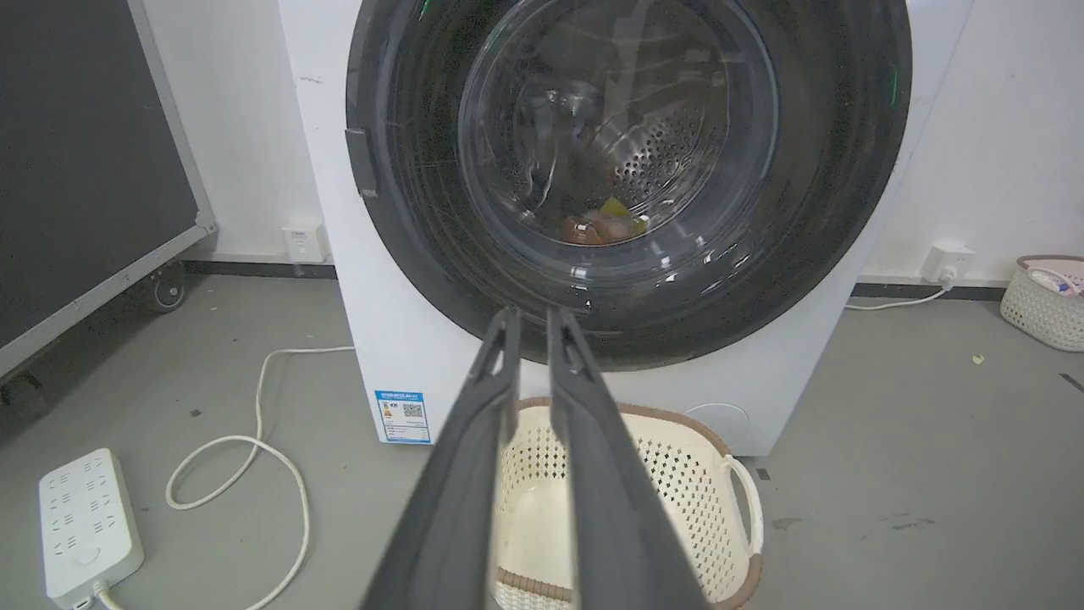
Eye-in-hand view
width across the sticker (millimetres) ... 69
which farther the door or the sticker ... sticker
